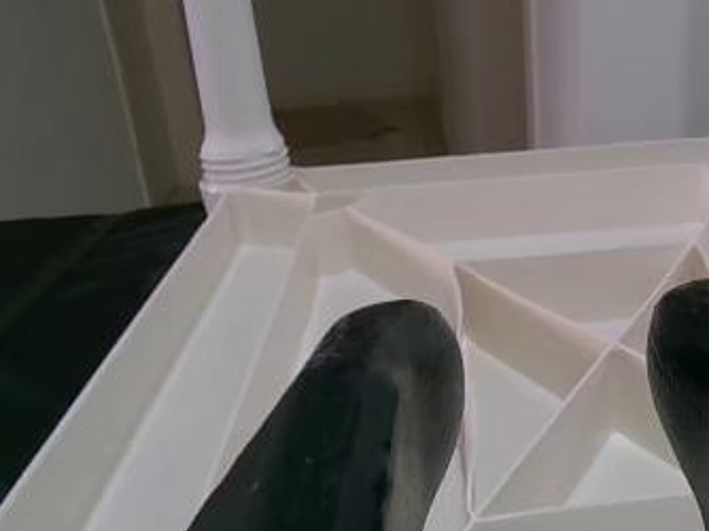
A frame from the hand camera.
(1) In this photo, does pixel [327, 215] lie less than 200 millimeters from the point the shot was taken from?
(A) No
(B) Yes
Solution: A
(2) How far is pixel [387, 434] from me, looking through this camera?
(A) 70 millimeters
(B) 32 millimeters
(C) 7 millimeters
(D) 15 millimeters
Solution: A
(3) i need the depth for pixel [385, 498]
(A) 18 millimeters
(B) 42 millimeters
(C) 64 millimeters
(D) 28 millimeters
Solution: C
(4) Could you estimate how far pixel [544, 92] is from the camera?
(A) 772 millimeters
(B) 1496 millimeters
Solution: A
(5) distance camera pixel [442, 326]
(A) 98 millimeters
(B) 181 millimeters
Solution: A
